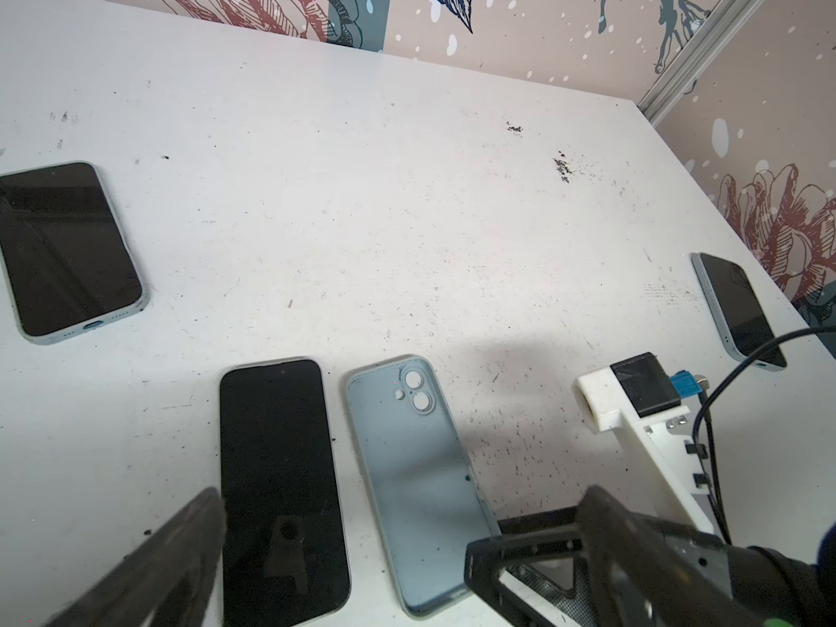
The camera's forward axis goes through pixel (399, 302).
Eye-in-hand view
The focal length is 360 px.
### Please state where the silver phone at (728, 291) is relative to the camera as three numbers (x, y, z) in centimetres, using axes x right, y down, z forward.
41.9, -0.8, 46.0

